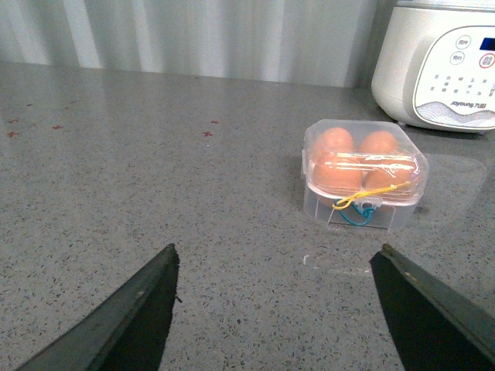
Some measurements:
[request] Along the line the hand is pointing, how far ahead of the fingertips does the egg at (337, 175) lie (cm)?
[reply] about 14.7 cm
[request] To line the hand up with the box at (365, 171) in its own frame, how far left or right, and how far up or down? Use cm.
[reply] right 9.0 cm / down 4.6 cm
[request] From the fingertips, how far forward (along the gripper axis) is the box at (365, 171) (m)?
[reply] about 0.153 m
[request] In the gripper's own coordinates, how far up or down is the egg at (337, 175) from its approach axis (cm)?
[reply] down 4.7 cm
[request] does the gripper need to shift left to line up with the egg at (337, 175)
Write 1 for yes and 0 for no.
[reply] 0
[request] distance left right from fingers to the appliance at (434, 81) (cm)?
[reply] right 25.2 cm
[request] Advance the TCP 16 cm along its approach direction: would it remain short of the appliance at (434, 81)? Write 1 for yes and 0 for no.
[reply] 1
